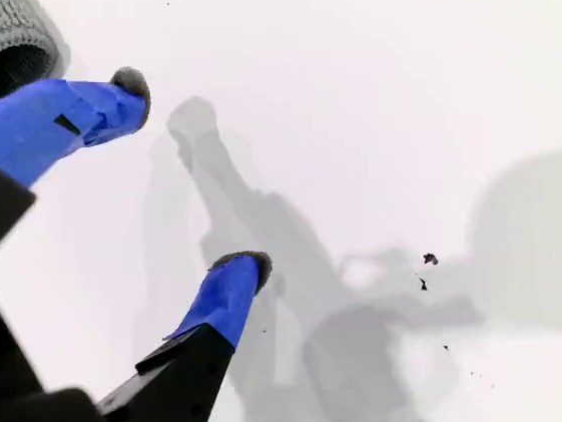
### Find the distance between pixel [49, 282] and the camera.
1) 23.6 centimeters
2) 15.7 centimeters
1)

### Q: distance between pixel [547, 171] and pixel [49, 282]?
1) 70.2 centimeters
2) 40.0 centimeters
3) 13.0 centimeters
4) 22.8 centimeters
4)

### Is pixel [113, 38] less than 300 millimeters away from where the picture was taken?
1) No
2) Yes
2)

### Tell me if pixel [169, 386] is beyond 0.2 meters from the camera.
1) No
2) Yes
1)

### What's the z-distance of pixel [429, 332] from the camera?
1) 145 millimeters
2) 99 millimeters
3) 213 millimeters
1)

